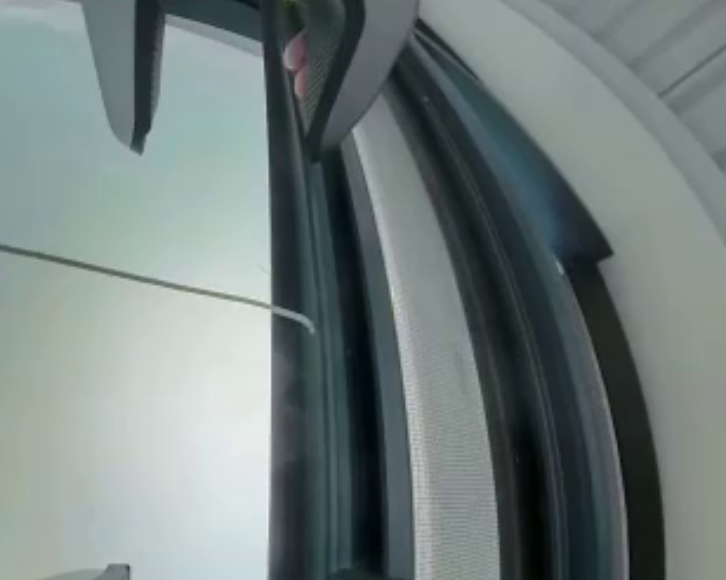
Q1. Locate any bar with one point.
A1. (291, 385)

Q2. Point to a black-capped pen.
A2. I can't find the black-capped pen in this picture.

